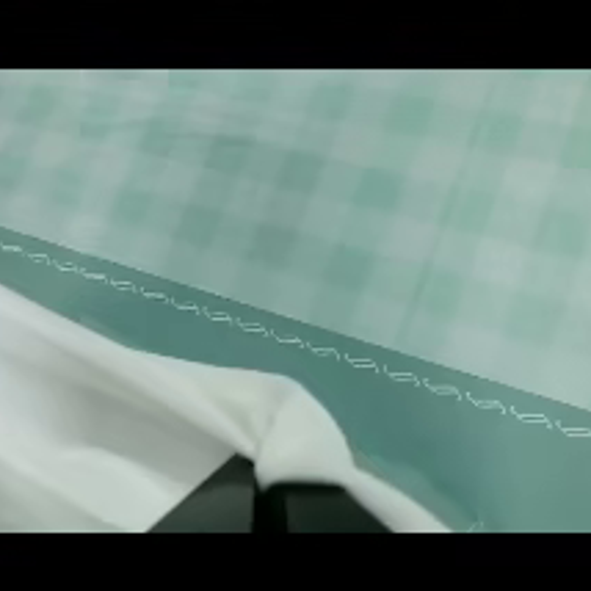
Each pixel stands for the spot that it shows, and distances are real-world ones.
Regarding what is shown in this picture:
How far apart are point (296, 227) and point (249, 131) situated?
0.370 feet

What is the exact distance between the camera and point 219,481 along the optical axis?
0.506 ft

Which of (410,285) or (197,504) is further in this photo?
(410,285)

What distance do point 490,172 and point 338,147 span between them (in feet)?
0.445

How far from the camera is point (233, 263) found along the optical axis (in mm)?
580

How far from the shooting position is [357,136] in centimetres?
59.7

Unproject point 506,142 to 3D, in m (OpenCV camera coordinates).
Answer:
(0.182, -0.132, 0.568)

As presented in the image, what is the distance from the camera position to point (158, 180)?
0.619 meters

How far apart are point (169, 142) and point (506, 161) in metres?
0.314

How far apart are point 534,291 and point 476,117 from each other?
166 millimetres

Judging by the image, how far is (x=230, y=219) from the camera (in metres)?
0.595

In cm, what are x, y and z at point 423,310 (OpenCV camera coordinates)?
(10.7, 1.3, 53.6)

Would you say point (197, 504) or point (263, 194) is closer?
point (197, 504)

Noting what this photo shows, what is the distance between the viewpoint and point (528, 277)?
0.532m

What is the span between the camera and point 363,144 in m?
0.593

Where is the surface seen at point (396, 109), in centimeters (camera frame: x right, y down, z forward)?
(9.2, -17.0, 59.7)

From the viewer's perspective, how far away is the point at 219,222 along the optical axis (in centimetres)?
59.6

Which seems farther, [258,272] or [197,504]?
[258,272]

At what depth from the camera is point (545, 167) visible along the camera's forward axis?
55.5cm

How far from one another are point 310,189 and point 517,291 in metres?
0.202

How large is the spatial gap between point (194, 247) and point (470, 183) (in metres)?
0.252
